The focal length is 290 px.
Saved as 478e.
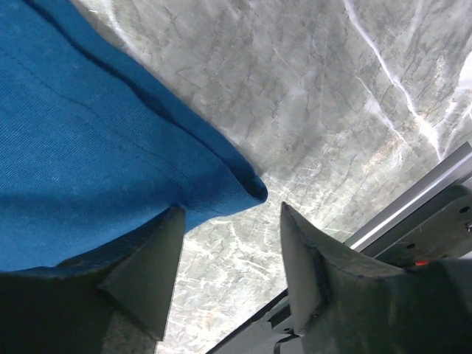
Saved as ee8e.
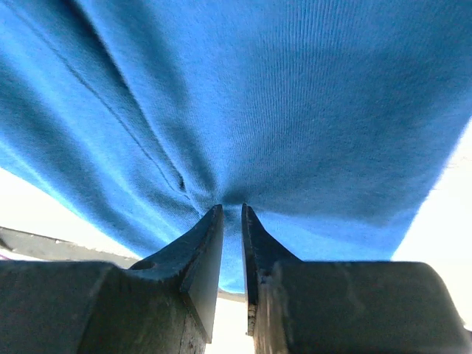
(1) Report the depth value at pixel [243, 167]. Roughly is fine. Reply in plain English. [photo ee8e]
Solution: The camera depth at pixel [243, 167] is 120 millimeters.
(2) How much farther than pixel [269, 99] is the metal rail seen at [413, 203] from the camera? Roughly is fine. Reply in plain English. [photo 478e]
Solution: Behind pixel [269, 99], at a greater camera distance, sits the metal rail seen at [413, 203], by 58 millimeters.
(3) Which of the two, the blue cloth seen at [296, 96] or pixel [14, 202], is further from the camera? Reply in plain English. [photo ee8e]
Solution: Comparing how far the blue cloth seen at [296, 96] and pixel [14, 202] are from the camera, the farther is pixel [14, 202].
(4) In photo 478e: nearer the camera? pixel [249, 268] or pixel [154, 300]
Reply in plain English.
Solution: Measured from the camera, the closer of pixel [249, 268] and pixel [154, 300] is pixel [154, 300].
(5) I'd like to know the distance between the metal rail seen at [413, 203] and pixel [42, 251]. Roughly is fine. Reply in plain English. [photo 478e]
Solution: From the metal rail seen at [413, 203] to pixel [42, 251] it is 223 millimeters.
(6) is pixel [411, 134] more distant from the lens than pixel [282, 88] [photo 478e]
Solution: yes
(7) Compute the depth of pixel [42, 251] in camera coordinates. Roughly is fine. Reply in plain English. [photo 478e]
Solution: Relative to the camera, pixel [42, 251] sits at a depth of 162 millimeters.
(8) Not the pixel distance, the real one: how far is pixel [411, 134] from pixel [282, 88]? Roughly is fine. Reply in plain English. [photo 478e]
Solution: The vector from pixel [411, 134] to pixel [282, 88] has a length of 74 millimeters.
